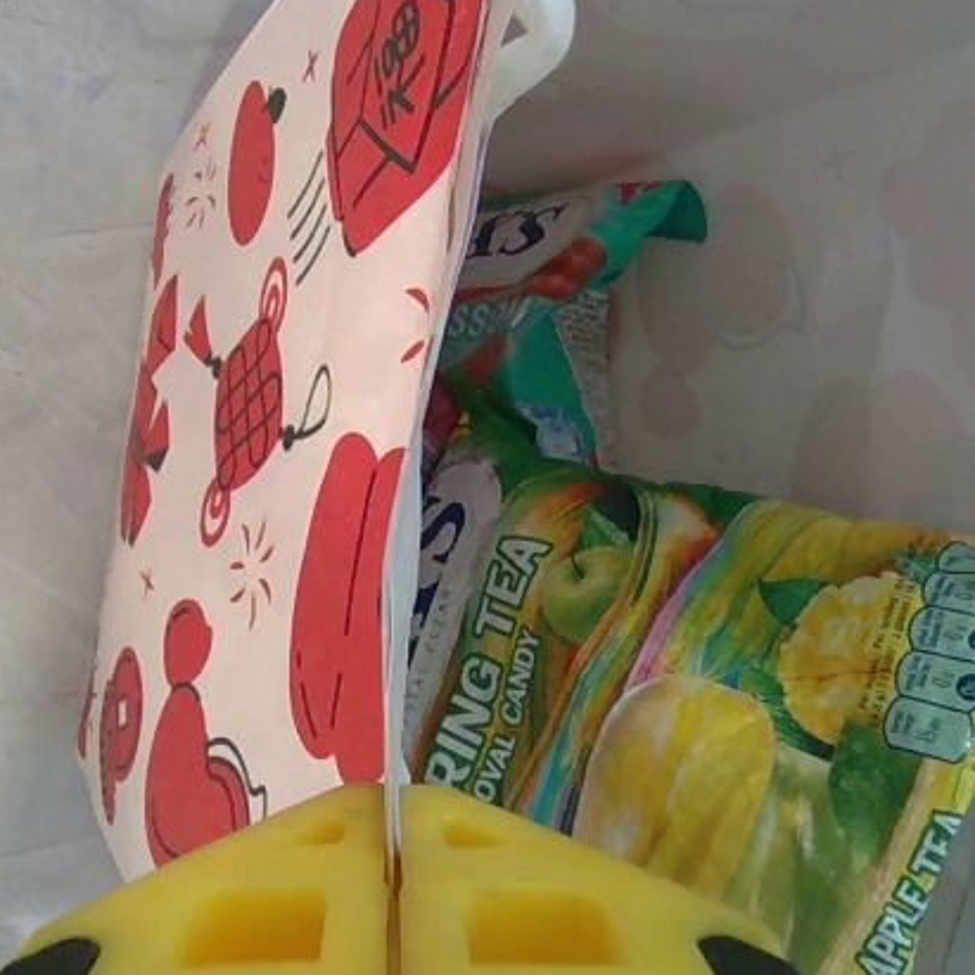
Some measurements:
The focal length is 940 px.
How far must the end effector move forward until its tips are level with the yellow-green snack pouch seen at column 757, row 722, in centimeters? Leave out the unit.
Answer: 5.6
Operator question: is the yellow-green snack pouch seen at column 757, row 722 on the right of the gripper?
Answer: Yes.
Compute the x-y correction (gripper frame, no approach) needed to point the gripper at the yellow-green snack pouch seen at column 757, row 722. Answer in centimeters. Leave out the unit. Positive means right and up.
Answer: 6.2, -3.3
